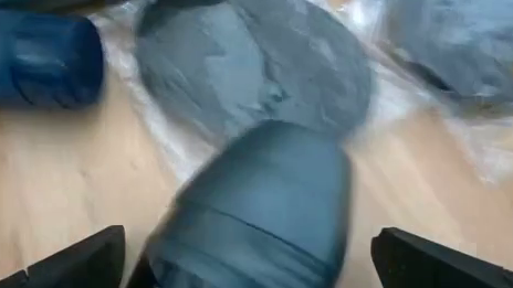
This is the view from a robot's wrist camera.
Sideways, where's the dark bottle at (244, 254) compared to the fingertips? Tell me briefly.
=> For the dark bottle at (244, 254): 0.3 cm to the left.
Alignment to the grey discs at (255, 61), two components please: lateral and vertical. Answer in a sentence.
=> Adjust 0.5 cm to the right and 5.0 cm up.
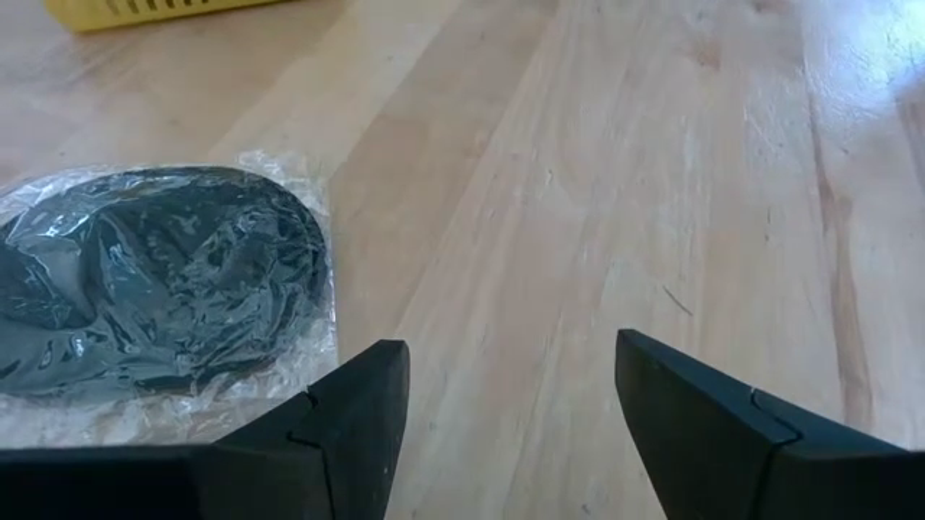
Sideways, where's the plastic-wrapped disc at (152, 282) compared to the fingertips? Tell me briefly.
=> For the plastic-wrapped disc at (152, 282): 10.2 cm to the left.
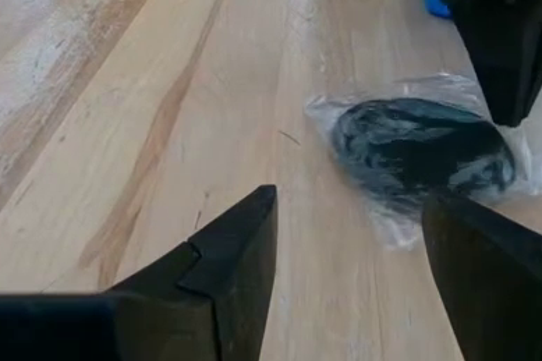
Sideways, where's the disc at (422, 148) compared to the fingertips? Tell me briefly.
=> For the disc at (422, 148): 4.7 cm to the right.
